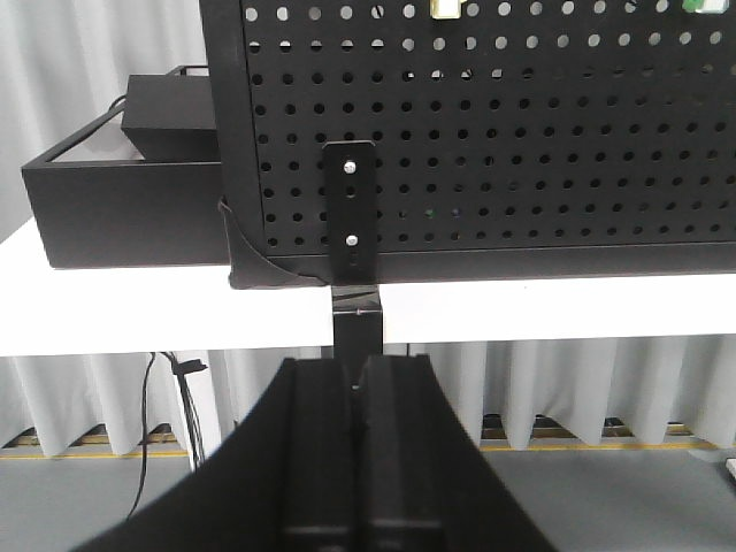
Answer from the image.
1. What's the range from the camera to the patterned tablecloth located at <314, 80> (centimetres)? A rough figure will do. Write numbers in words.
can't see any patterned tablecloth
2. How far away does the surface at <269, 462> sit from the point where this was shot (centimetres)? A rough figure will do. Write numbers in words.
eight centimetres
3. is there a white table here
yes
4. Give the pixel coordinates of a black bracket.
<350, 214>
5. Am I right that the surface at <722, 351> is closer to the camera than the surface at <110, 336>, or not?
no
